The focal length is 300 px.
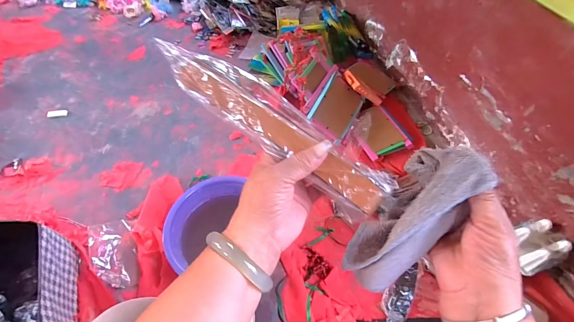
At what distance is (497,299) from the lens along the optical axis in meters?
0.242

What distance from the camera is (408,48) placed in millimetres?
1197

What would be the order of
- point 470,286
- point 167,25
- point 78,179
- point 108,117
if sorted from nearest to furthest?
point 470,286
point 78,179
point 108,117
point 167,25

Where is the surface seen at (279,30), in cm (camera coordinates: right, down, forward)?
(-3.2, -57.4, 133.0)

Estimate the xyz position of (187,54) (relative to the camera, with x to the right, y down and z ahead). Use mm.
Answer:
(-107, -114, 324)

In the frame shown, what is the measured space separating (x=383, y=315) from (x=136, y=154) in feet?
2.854

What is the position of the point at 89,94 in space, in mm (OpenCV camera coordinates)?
(-750, -252, 1146)

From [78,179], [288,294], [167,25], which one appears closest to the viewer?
[288,294]

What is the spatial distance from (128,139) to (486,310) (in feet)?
3.498

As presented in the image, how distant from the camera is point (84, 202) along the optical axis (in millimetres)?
879

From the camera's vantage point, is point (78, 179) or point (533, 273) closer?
point (533, 273)

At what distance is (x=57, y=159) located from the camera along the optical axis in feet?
3.132

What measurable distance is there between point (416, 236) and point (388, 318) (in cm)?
57.8

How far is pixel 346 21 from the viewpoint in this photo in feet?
4.873

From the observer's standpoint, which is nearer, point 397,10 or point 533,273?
point 533,273

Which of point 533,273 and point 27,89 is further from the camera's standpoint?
point 27,89

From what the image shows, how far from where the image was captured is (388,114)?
1.147m

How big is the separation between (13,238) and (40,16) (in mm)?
1218

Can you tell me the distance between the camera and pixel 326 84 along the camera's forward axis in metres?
1.066

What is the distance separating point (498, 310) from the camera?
0.787 feet

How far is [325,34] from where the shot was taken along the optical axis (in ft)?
4.383

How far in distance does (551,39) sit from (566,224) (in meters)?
0.484

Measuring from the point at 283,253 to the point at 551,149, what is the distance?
76.4 cm
